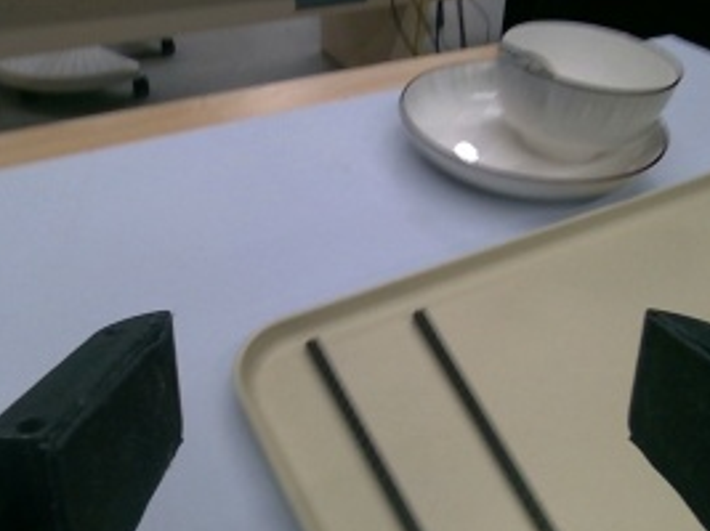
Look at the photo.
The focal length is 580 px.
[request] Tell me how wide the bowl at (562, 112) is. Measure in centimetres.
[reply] 10.1
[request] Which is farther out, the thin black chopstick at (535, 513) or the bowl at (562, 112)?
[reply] bowl
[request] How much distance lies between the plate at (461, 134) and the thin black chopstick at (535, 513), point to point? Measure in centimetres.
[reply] 28.8
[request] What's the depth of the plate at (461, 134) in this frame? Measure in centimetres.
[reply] 41.8
